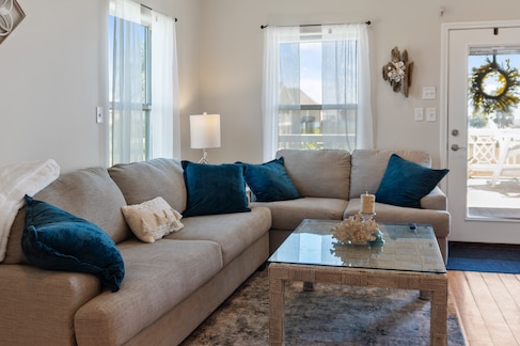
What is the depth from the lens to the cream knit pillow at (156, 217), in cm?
288.5
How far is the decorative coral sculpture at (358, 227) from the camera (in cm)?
268.4
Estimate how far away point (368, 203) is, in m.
2.855
